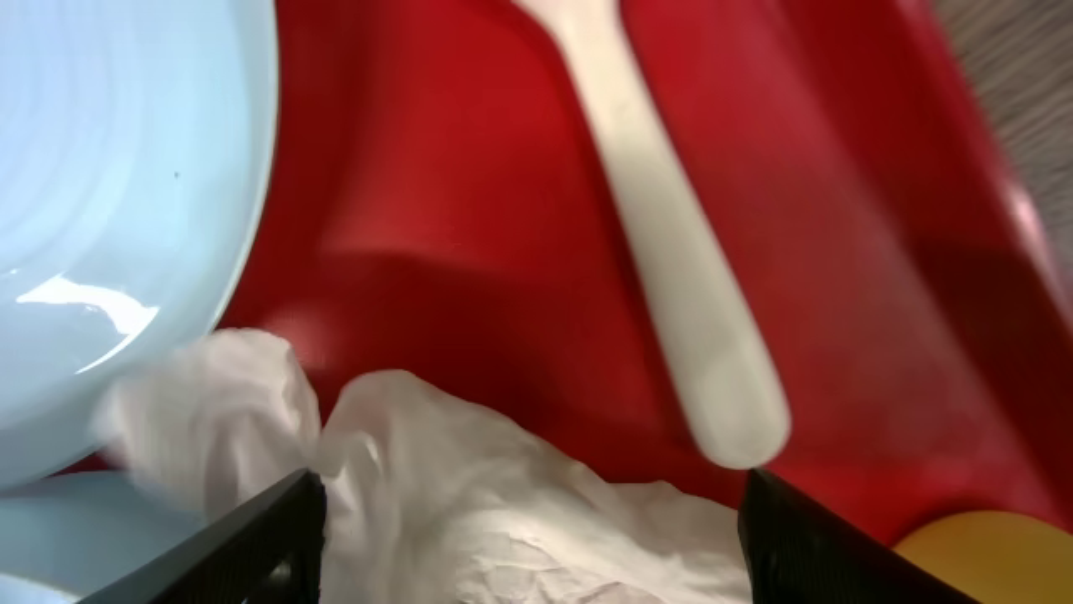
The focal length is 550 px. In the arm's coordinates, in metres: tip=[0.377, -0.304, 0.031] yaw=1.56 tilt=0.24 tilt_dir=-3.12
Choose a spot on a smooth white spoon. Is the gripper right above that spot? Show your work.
Smooth white spoon: at (725, 376)
Where the gripper would land: (534, 417)
Gap right in the picture ≈ 0.042 m
Gap up in the picture ≈ 0.012 m
Picture right, in the arm's axes = (cos(yaw), sin(yaw)) = (cos(1.56), sin(1.56)) = (0.011, 1.000)
Picture up, in the arm's axes = (-sin(yaw), cos(yaw)) = (-1.000, 0.011)
Move = gap right × picture right + gap up × picture up = 0.042 × (0.011, 1.000) + 0.012 × (-1.000, 0.011) = (-0.012, 0.042) m
New position = tip + move = (0.377, -0.304) + (-0.012, 0.042) = (0.365, -0.262) m
Distance to move = √((-0.012)² + 0.042²) = 0.044 m
Lined up (within 0.02 m)? 0.044 ≥ 0.02, so no
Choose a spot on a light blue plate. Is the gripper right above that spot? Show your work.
Light blue plate: at (139, 78)
Where the gripper would land: (534, 417)
Gap right in the picture ≈ -0.079 m
Gap up in the picture ≈ 0.074 m
Picture right, in the arm's axes = (cos(yaw), sin(yaw)) = (cos(1.56), sin(1.56)) = (0.011, 1.000)
Picture up, in the arm's axes = (-sin(yaw), cos(yaw)) = (-1.000, 0.011)
Move = gap right × picture right + gap up × picture up = -0.079 × (0.011, 1.000) + 0.074 × (-1.000, 0.011) = (-0.075, -0.078) m
New position = tip + move = (0.377, -0.304) + (-0.075, -0.078) = (0.302, -0.382) m
Distance to move = √((-0.075)² + (-0.078)²) = 0.108 m
Lined up (within 0.02 m)? 0.108 ≥ 0.02, so no
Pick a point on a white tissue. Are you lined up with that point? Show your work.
White tissue: at (475, 519)
Where the gripper would land: (534, 417)
Gap right in the picture ≈ -0.012 m
Gap up in the picture ≈ -0.017 m
Picture right, in the arm's axes = (cos(yaw), sin(yaw)) = (cos(1.56), sin(1.56)) = (0.011, 1.000)
Picture up, in the arm's axes = (-sin(yaw), cos(yaw)) = (-1.000, 0.011)
Move = gap right × picture right + gap up × picture up = -0.012 × (0.011, 1.000) + (-0.017) × (-1.000, 0.011) = (0.017, -0.012) m
New position = tip + move = (0.377, -0.304) + (0.017, -0.012) = (0.394, -0.316) m
Distance to move = √(0.017² + (-0.012)²) = 0.021 m
Lined up (within 0.02 m)? 0.021 ≥ 0.02, so no
